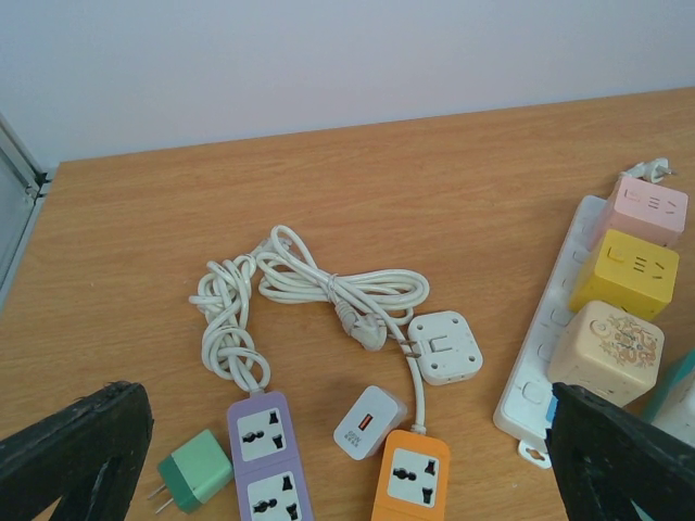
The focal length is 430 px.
Which is closest to the camera between the spot at x=238, y=221 and the spot at x=377, y=139?
the spot at x=238, y=221
How much distance separates the camera from the spot at x=555, y=333, in centimetres?
37.8 centimeters
From where this photo was taken, how far away is the spot at x=608, y=190, in centimetres?
53.8 centimeters
For my depth test, please say which of the spot at x=20, y=206 and the spot at x=608, y=307 is the farther object.
the spot at x=20, y=206
Give the depth of the spot at x=604, y=367 relative to the camera. Report lengths in centimetres.
29.9 centimeters
Now find how far the spot at x=238, y=221 is from the spot at x=608, y=307. Report lengths in centimetres.
39.0 centimeters
